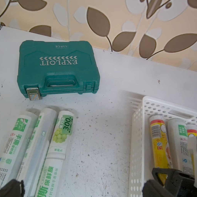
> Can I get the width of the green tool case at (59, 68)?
My estimate is 24.0 centimetres.
